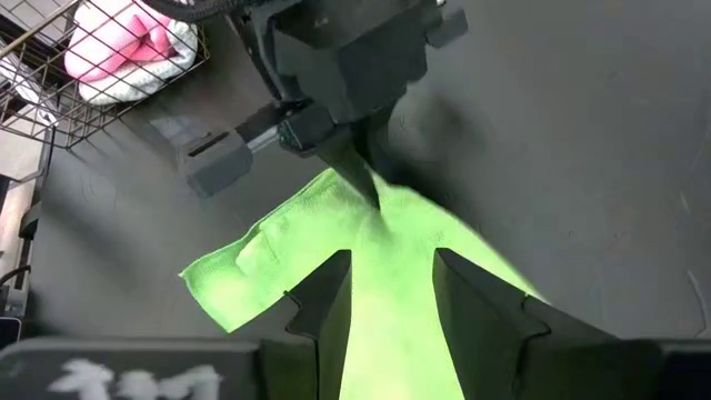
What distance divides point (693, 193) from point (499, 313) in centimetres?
19.3

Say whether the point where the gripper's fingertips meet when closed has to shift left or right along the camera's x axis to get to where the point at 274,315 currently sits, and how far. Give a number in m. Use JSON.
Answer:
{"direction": "left", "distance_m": 0.026}

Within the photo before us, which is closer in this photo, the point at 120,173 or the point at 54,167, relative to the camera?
the point at 120,173

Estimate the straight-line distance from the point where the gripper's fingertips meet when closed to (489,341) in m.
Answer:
0.04

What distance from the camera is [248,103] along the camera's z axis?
1.168 feet

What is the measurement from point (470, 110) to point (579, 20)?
99mm

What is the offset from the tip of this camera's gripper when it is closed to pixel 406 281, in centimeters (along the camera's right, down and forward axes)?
(2.0, 3.1, 11.6)

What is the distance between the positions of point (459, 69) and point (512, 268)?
0.512 ft

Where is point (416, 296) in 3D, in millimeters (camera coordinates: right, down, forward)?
(36, 57, 220)

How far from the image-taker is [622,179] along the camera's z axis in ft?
0.66

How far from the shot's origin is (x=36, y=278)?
1.259 feet

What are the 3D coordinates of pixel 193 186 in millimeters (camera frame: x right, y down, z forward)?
(-78, -8, 172)

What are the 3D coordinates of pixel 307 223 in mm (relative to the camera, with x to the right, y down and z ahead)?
(-38, 16, 269)

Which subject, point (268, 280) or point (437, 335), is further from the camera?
point (268, 280)

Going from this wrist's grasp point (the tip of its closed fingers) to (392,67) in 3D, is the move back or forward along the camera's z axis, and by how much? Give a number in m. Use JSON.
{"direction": "forward", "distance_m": 0.038}

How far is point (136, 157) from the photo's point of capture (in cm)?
39.8

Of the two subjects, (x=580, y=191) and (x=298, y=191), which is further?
(x=298, y=191)

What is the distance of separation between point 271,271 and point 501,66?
0.744 ft

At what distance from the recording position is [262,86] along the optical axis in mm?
358

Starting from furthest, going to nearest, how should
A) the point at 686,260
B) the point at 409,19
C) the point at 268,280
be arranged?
the point at 268,280
the point at 686,260
the point at 409,19

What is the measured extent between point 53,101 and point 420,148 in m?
0.55

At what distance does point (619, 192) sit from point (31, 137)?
635 mm

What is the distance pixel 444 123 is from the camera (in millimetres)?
262

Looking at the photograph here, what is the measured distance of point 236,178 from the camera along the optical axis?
180 mm

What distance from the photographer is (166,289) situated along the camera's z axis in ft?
1.00

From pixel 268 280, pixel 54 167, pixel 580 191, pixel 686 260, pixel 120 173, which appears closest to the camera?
pixel 686 260

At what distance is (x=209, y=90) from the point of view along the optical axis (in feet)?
1.28
